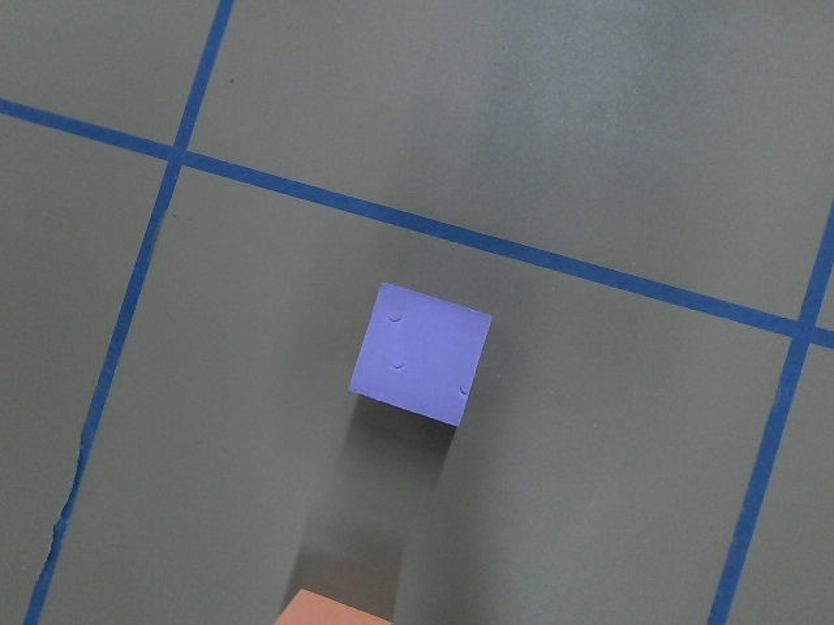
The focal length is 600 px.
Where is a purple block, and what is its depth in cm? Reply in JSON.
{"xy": [424, 341], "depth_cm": 31.6}
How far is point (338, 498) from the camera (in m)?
0.377
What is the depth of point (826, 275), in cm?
35.1
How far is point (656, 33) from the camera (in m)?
0.370
